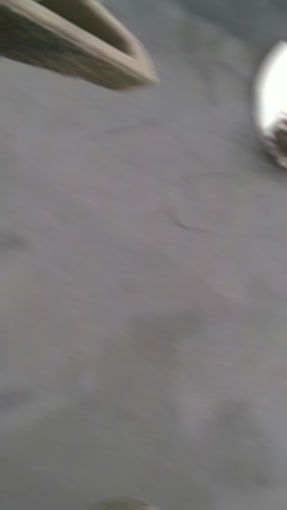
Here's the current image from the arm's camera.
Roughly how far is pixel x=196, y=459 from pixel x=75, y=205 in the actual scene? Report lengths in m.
0.197 m.

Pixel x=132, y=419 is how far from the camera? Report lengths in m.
0.367 m.

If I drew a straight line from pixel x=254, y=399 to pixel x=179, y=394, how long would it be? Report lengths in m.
0.056 m.

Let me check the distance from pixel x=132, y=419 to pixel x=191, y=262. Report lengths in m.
0.118 m.

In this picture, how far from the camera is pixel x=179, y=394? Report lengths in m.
0.377 m.

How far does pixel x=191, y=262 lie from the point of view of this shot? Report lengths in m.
0.392 m.

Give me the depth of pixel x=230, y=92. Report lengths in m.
0.418 m.

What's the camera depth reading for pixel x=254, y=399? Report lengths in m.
0.389 m.

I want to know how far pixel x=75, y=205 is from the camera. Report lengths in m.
0.378 m.

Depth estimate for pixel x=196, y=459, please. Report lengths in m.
0.373 m.

